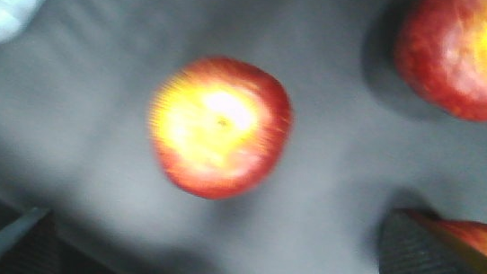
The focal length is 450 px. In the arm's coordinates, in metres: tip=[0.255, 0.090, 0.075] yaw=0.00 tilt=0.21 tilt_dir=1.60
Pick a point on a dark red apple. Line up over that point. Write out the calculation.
Dark red apple: at (222, 115)
Spot straight below the gripper: (219, 159)
Error right in the image ~ 0.001 m
Error up in the image ~ 0.021 m
Image right, in the arm's axes = (cos(yaw), sin(yaw)) = (cos(0.00), sin(0.00)) = (1.000, 0.000)
Image up, in the arm's axes = (-sin(yaw), cos(yaw)) = (0.000, 1.000)
Move = error right * image right + error up * image up = 0.001 * (1.000, 0.000) + 0.021 * (0.000, 1.000) = (0.001, 0.021) m
Target = tip + move = (0.255, 0.090) + (0.001, 0.021) = (0.256, 0.111) m
Distance to move = sqrt(0.001**2 + 0.021**2) = 0.021 m
Lined up to begin with (within 0.02 m)? 0.021 >= 0.02, so no
